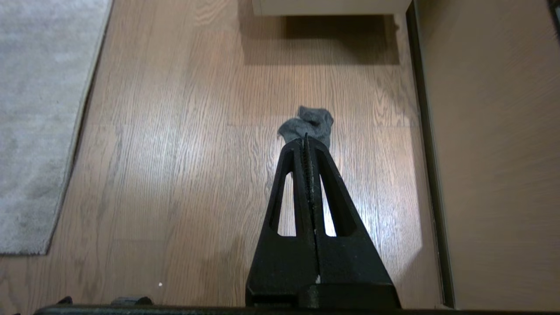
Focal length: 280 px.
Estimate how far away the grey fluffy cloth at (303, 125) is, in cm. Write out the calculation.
Physical size ≈ 12.3 cm
Opposite edges: (284, 123), (331, 128)
Size in pixels = √((331 - 284)² + (128 - 123)²) = 47 px
Distance from the camera = focal length × physical size / size in pixels = 280 × 12.3 / 47 = 73.3 cm
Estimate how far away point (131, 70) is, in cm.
80.5
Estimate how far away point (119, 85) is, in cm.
79.4
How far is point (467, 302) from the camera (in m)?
0.509
